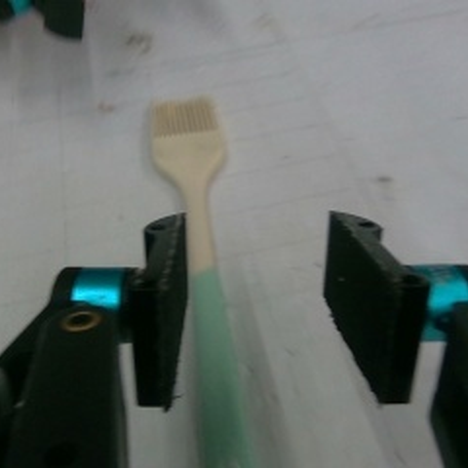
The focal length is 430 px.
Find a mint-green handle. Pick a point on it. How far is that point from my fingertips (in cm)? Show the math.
Where the fingertips would meet: at (247, 258), depth: about 11.2 cm
Mint-green handle: at (219, 359), depth: about 14.1 cm
Ahead = object depth - fingertip depth = 14.1 - 11.2 = 2.9 cm
Right of the fingertips: about -0.7 cm
Down from the fingertips: about 3.5 cm
Total distance = sqrt(ahead^2 + right^2 + down^2) = sqrt(2.9^2 + (-0.7)^2 + 3.5^2) = 4.6 cm
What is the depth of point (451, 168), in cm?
18.3
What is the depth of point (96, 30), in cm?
25.0
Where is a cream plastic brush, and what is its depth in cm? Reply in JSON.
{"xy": [188, 135], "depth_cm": 19.7}
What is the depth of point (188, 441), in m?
0.13
